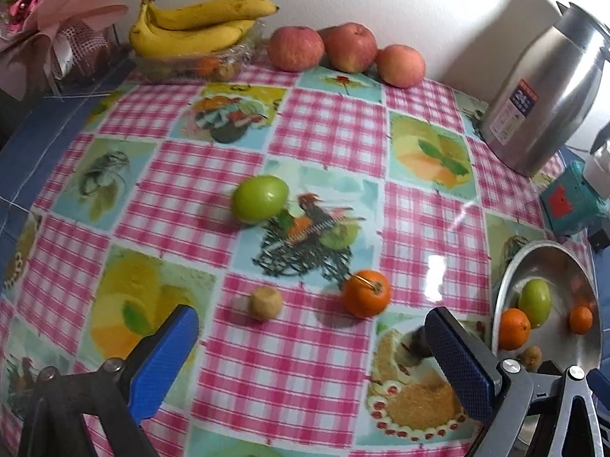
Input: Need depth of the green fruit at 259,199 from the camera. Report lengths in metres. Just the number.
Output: 0.209
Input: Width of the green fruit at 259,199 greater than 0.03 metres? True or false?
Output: true
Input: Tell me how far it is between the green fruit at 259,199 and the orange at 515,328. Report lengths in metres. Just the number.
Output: 0.248
